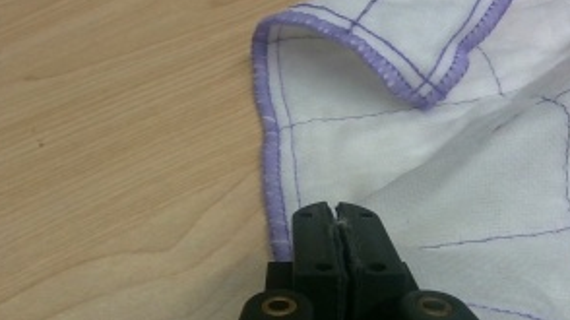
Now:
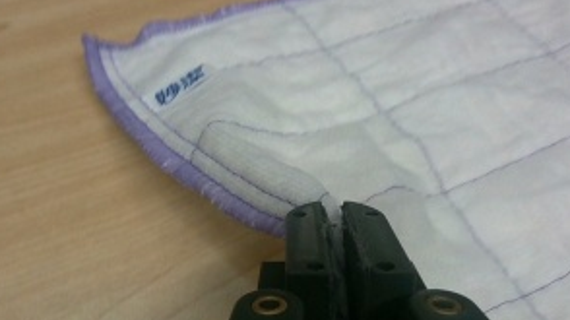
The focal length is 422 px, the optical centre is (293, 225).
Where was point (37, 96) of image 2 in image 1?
[146, 26]
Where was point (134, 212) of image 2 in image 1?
[249, 106]
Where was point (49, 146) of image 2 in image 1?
[166, 63]
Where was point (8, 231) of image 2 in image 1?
[150, 129]
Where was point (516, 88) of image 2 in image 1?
out of view
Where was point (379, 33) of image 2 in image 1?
out of view
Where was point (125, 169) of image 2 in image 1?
[233, 75]
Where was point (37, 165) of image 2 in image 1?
[160, 79]
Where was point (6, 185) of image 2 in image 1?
[139, 96]
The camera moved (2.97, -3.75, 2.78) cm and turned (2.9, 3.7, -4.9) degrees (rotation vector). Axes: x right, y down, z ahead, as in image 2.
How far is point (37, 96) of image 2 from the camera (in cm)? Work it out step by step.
Same point in image 1: (146, 26)
Lens distortion: small
With the camera's turn undone = (146, 26) rotated by (-2.9, -3.7, 4.9) degrees = (135, 34)
Shift in x = 135 - 37 = 98 px
Pixels from centre = 135 - 293 = -158 px
Depth = (focal length * move right - pixels from centre * move ahead) / shift = (422 * 2.97 - (-158) * 2.78) / 98 = (1253.34 - (-439.24)) / 98 = 1692.58 / 98 = 17.3 cm
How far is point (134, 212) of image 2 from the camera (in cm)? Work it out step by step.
Same point in image 1: (249, 106)
Lens distortion: small
With the camera's turn undone = (249, 106) rotated by (-2.9, -3.7, 4.9) degrees = (231, 123)
Shift in x = 231 - 134 = 97 px
Pixels from centre = 231 - 293 = -62 px
Depth = (focal length * move right - pixels from centre * move ahead) / shift = (422 * 2.97 - (-62) * 2.78) / 97 = (1253.34 - (-172.36)) / 97 = 1425.7 / 97 = 14.7 cm
